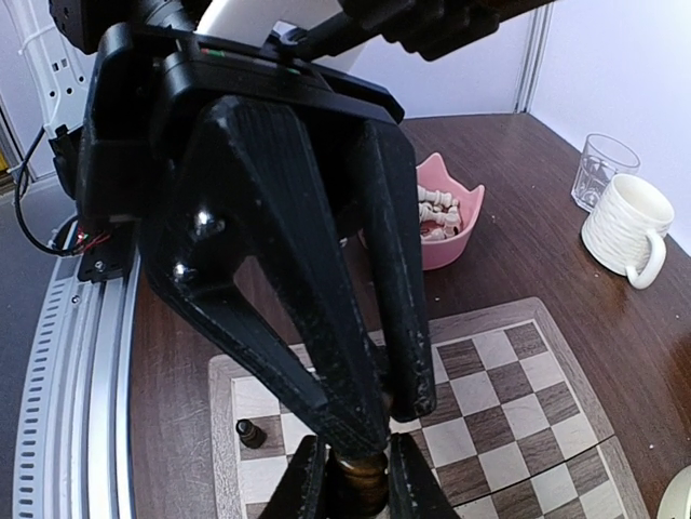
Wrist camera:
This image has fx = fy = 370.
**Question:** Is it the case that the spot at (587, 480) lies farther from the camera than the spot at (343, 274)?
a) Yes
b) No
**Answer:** a

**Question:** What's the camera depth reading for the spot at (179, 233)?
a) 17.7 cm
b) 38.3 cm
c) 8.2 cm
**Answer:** c

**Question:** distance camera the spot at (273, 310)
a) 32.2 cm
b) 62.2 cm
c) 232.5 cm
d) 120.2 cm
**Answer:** a

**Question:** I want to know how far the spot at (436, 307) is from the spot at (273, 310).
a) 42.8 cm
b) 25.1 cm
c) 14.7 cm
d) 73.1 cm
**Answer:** c

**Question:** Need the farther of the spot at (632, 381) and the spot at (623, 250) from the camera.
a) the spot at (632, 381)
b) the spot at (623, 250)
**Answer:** b

